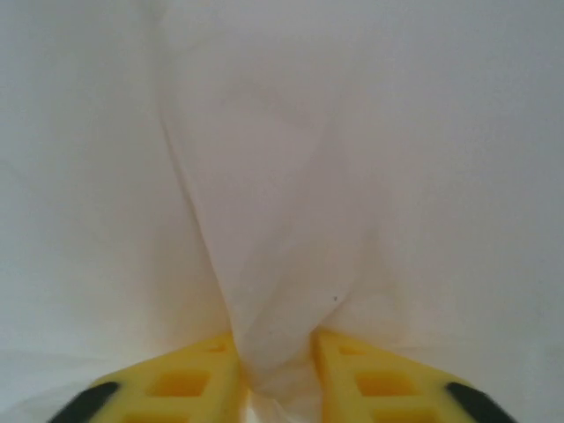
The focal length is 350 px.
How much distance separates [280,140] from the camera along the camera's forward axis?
74 mm

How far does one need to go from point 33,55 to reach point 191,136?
0.040 meters

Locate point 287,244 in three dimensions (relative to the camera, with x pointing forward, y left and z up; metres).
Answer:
(0.077, -0.001, -0.007)

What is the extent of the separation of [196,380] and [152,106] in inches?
2.32

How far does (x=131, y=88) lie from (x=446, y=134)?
0.225ft

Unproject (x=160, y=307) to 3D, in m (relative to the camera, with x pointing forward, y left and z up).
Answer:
(0.083, 0.029, -0.022)

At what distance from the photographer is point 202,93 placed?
0.073 meters

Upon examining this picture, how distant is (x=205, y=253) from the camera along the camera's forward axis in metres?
0.080

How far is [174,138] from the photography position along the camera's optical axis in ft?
0.243

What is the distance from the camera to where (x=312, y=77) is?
0.240ft

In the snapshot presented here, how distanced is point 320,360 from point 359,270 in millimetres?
22

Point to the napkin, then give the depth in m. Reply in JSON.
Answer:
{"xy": [282, 175], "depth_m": 0.073}

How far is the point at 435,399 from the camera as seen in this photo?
2.31 inches

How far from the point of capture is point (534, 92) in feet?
0.239

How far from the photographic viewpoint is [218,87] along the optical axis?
7.3cm
